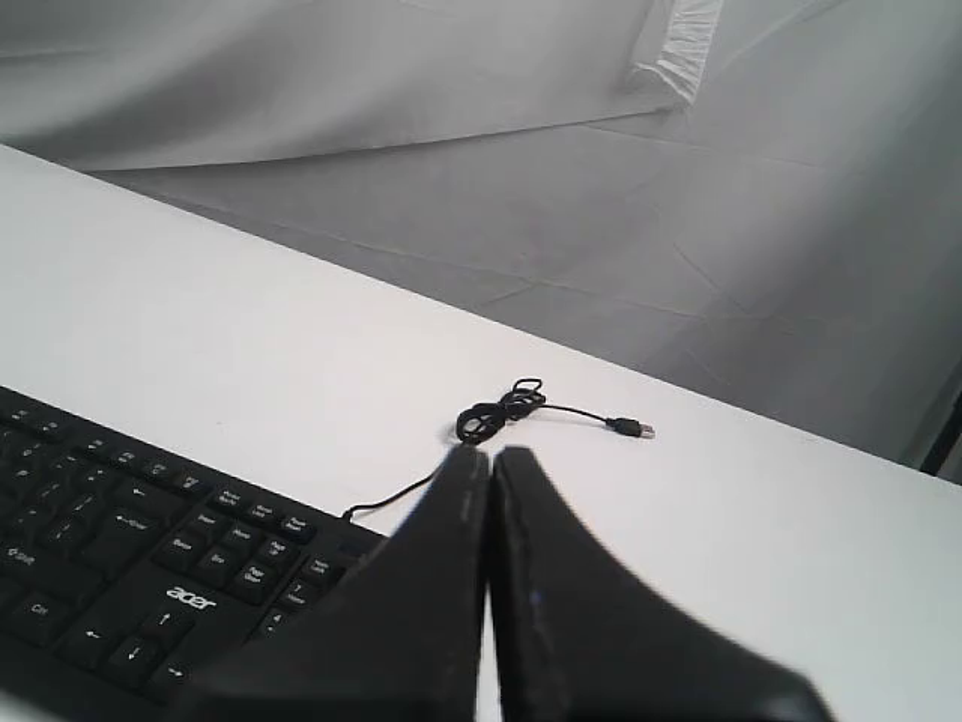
Q: In the direction the gripper is pointing, how far off is the keyboard near (148, 563)? Answer in a sentence.
A: The forward offset of the keyboard near (148, 563) from the gripper's fingertips along the gripper's pointing direction is 7.4 in.
Q: To point the jaws dead-on at the keyboard near (148, 563), how much should they move horizontally and vertically in the gripper frame? Answer in a sentence.
A: To face the keyboard near (148, 563) head-on, the hand should translate 6.0 in to the left and 5.8 in down.
